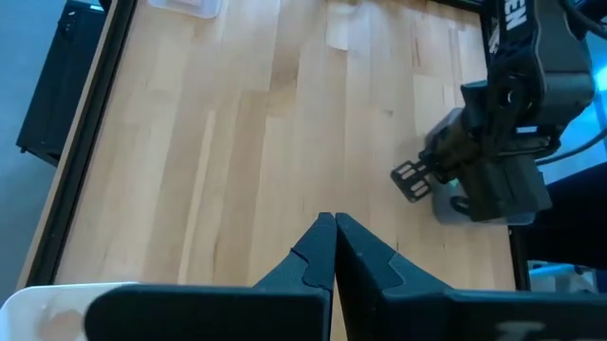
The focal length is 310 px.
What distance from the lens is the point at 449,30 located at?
691 millimetres

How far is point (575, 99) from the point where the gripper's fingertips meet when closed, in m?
0.286

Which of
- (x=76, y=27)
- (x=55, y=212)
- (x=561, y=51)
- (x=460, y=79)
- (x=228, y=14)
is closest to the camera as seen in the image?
(x=561, y=51)

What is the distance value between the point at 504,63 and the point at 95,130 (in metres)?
0.518

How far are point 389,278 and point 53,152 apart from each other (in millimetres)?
965

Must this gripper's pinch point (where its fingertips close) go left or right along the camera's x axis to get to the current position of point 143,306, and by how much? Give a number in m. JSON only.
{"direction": "left", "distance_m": 0.029}

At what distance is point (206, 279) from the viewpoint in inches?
16.94

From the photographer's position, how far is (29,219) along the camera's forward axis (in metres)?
1.110

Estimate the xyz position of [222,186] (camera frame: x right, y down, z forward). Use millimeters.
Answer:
(-129, 19, 472)

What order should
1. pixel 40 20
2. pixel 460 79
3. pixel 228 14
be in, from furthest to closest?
1. pixel 40 20
2. pixel 460 79
3. pixel 228 14

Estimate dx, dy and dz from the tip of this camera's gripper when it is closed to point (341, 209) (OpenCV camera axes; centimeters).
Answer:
(4.9, 4.0, 39.8)

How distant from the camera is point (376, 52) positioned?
2.038ft

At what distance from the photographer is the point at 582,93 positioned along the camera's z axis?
265mm

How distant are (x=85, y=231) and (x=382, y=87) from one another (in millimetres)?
545

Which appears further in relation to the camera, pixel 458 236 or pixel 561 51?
pixel 458 236

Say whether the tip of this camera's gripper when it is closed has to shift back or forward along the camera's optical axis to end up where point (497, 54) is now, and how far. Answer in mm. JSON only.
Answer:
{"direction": "forward", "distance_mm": 181}

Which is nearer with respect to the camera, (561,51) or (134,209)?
(561,51)

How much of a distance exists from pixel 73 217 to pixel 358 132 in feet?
1.491

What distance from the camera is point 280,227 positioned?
1.561 ft

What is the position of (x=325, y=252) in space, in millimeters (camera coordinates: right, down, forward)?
(5, 19, 74)

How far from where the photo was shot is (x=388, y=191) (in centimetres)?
53.8

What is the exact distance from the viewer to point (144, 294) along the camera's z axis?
1.38 inches

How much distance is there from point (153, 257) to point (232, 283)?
0.116 meters

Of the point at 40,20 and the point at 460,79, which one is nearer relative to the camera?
the point at 460,79

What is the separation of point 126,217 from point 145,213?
2.5 cm

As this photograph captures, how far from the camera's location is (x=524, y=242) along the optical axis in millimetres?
566

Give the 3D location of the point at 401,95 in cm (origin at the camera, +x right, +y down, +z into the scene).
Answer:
(18.8, -15.5, 60.5)
